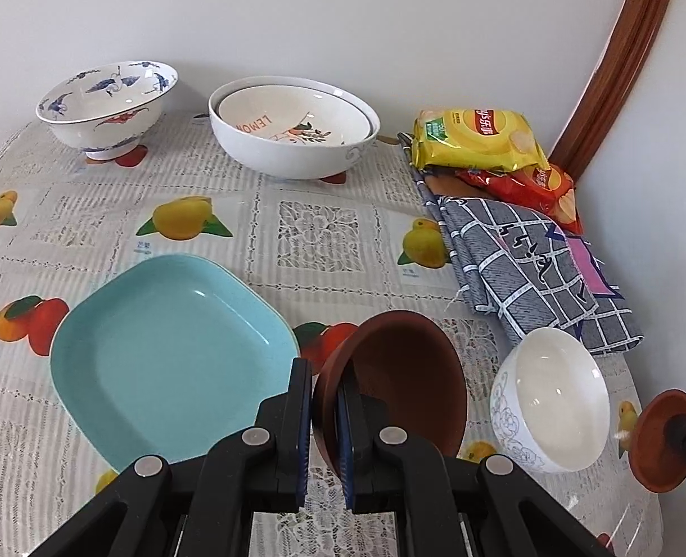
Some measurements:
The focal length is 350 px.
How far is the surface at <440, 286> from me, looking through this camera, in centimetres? 33 cm.
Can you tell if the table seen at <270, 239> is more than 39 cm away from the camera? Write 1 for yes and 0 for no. 0
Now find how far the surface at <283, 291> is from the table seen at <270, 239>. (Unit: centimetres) 6 cm.
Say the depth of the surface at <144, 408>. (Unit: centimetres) 18 cm.
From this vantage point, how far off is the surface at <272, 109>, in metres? 0.41 m.
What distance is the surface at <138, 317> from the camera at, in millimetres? 212 mm.
